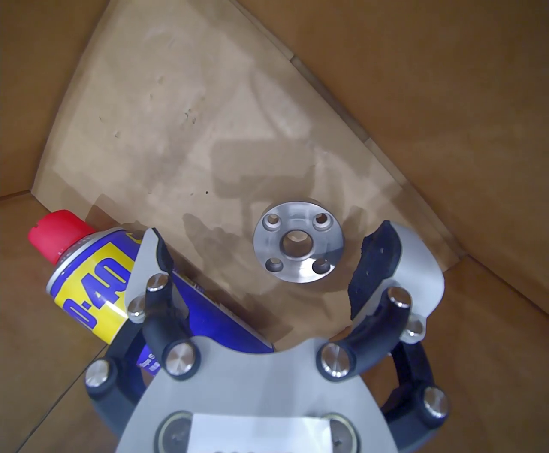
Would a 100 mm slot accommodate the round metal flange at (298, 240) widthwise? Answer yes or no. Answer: Yes.
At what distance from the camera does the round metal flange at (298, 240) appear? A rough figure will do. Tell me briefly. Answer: Looks like 137 mm.
